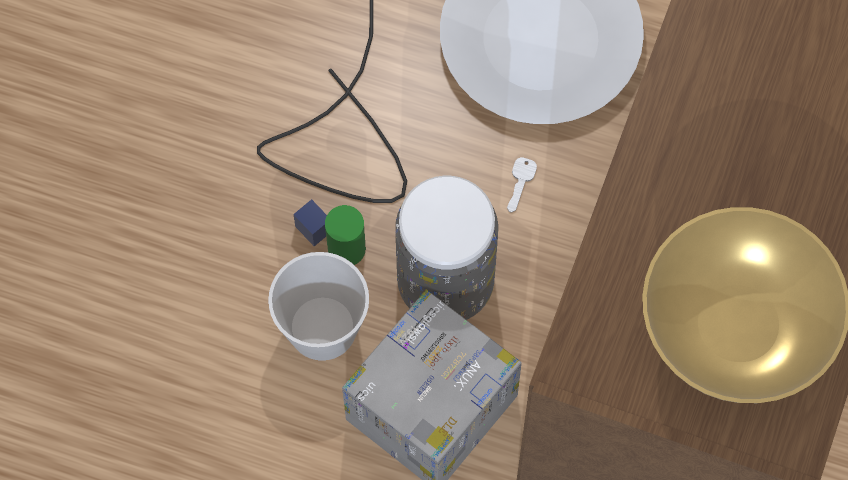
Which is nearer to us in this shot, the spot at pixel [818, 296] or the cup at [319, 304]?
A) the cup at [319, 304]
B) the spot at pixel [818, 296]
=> B
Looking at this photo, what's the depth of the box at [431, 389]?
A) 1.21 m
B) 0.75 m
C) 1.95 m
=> C
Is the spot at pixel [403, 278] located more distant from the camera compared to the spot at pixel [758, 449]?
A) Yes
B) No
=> A
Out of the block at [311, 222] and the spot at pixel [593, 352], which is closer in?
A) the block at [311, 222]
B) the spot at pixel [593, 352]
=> B
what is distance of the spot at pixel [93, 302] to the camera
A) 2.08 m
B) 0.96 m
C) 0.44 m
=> A
